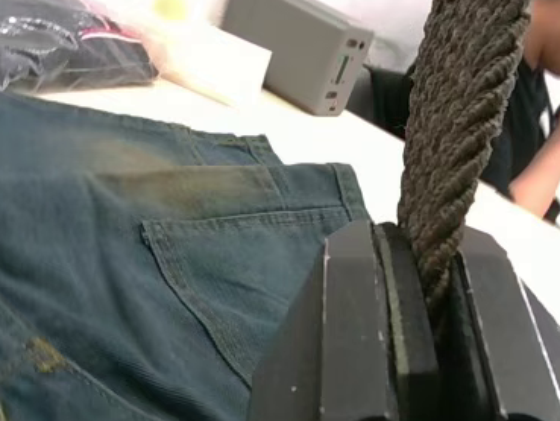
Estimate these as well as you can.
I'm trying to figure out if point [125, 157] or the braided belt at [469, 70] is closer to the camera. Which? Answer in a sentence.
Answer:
Of point [125, 157] and the braided belt at [469, 70], the lower depth value goes to the braided belt at [469, 70].
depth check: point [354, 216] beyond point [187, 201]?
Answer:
Yes
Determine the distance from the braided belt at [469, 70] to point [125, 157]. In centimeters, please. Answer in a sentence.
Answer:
The actual distance between the braided belt at [469, 70] and point [125, 157] is close to 37.8 cm.
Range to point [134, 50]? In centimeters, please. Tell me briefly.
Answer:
The distance from the camera to point [134, 50] is 59.1 cm.
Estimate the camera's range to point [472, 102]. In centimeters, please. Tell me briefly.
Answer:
The camera sees point [472, 102] at a depth of 7.0 cm.
